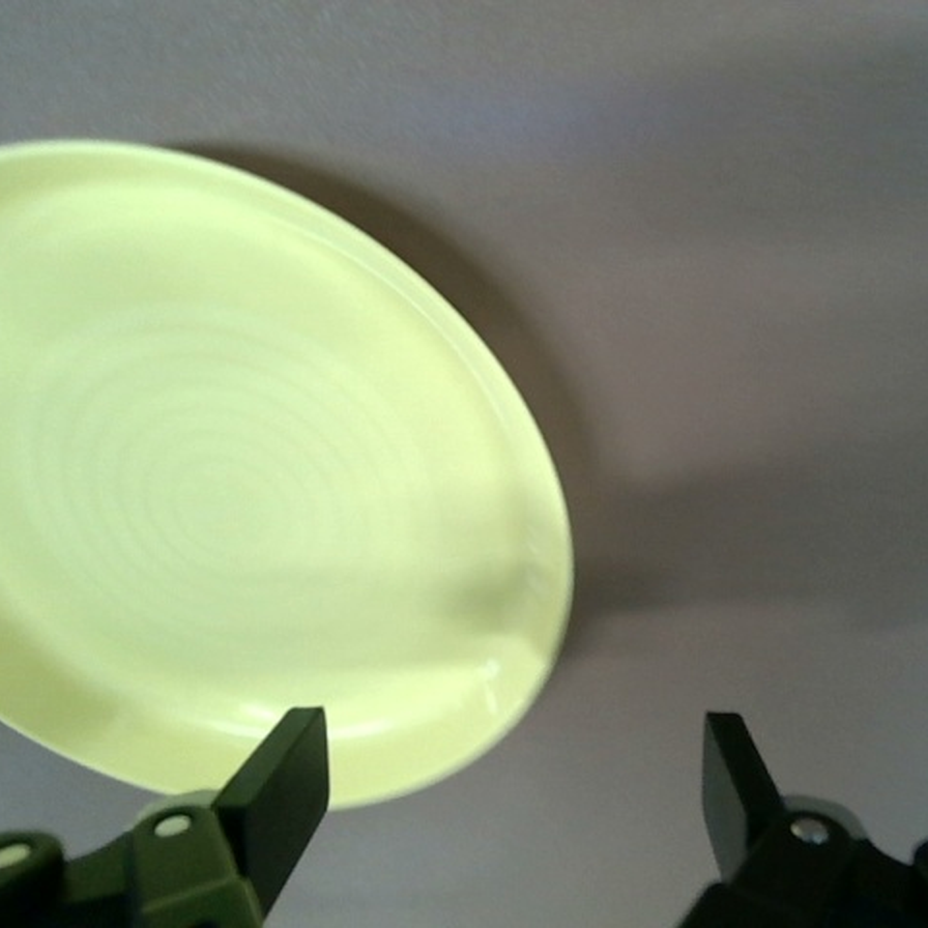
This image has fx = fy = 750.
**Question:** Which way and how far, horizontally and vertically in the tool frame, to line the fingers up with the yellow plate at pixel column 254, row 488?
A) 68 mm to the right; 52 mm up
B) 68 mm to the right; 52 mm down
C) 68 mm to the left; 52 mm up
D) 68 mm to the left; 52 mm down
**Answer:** C) 68 mm to the left; 52 mm up

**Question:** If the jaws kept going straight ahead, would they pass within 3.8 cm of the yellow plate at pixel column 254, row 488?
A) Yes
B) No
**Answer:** B) No

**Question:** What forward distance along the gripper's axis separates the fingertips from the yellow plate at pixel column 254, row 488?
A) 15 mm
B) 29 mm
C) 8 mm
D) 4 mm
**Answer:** B) 29 mm

